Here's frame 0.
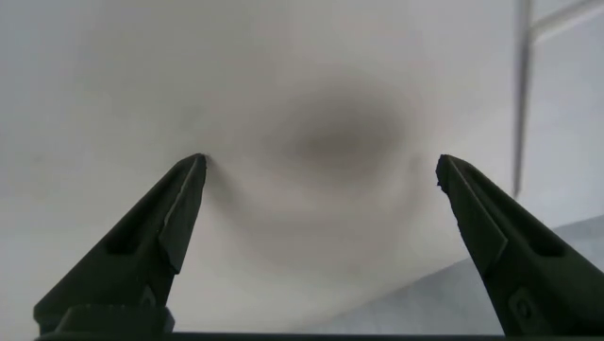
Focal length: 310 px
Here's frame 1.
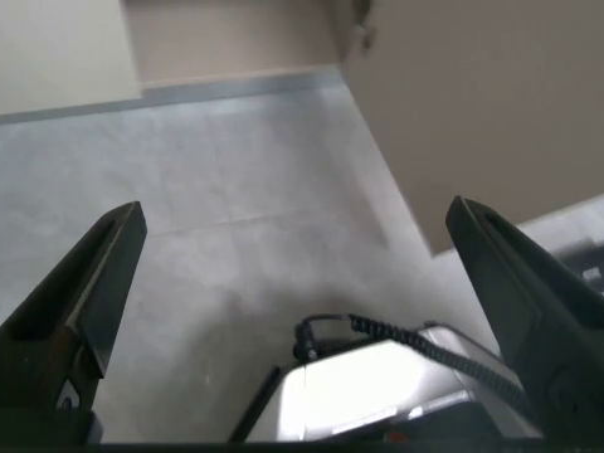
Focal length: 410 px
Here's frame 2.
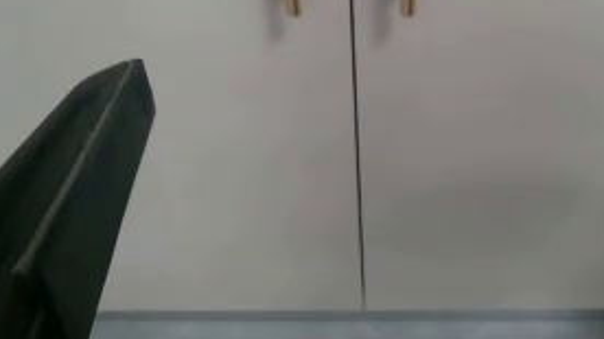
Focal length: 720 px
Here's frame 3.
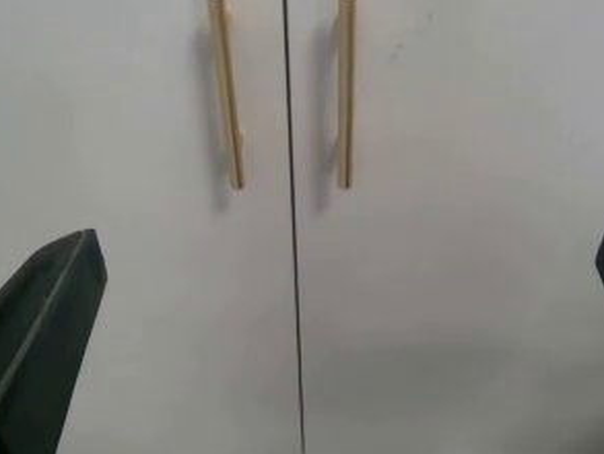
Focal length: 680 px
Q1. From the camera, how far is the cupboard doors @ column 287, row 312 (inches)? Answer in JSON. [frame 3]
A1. {"answer_in": 23.6}

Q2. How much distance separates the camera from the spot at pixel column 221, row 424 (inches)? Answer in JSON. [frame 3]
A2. {"answer_in": 28.0}

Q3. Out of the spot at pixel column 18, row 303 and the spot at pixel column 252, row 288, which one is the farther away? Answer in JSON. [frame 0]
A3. {"answer": "spot at pixel column 252, row 288"}

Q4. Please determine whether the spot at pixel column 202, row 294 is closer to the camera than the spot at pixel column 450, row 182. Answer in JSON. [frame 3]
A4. {"answer": false}

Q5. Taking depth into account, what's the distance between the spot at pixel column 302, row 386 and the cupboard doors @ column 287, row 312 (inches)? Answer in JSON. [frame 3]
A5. {"answer_in": 4.5}

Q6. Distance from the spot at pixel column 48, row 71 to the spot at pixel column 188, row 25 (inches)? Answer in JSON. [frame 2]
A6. {"answer_in": 5.2}

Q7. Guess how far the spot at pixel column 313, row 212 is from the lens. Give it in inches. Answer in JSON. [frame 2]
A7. {"answer_in": 27.3}

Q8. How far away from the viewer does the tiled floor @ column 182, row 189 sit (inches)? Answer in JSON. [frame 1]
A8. {"answer_in": 29.0}

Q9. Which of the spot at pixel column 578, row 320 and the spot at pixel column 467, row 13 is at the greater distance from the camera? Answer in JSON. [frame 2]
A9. {"answer": "spot at pixel column 578, row 320"}

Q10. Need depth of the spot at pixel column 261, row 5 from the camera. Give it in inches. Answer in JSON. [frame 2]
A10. {"answer_in": 20.3}

